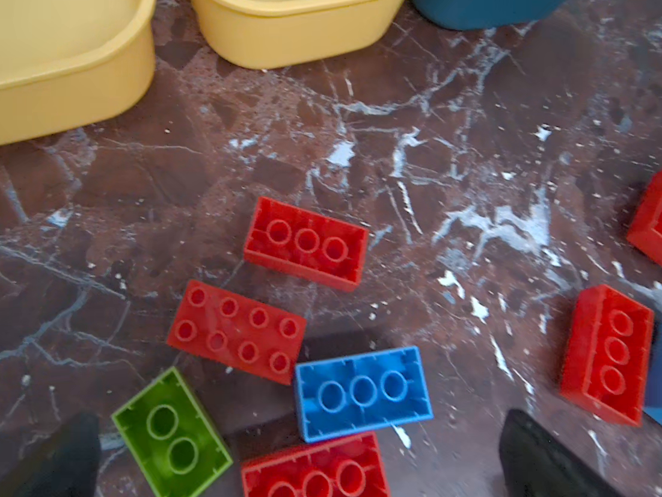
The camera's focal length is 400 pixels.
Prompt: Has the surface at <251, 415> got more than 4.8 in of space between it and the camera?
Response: Yes

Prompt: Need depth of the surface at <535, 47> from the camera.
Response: 13 in

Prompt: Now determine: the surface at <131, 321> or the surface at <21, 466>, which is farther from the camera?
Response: The surface at <131, 321>

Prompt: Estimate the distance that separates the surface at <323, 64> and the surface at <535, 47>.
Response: 7 in

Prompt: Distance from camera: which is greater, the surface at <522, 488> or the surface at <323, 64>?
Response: The surface at <323, 64>

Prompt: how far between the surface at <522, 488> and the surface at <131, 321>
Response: 7 in

